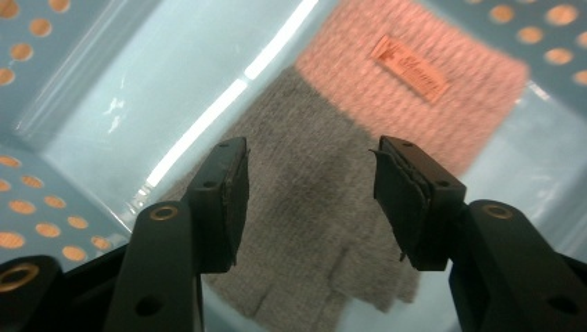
Prompt: Work out how far the small sewn-on label @ <410, 69> is from the camera's viewpoint.
Response: 15.2 centimeters

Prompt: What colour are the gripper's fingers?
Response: Black.

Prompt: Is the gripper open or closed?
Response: It is open.

Prompt: depth from camera for the surface at <272, 244>
Response: 15.2 centimeters

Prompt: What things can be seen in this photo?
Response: A knitted item with a sewn-on label lies in a plastic basket with holes in its sides, below a gripper's two fingers.

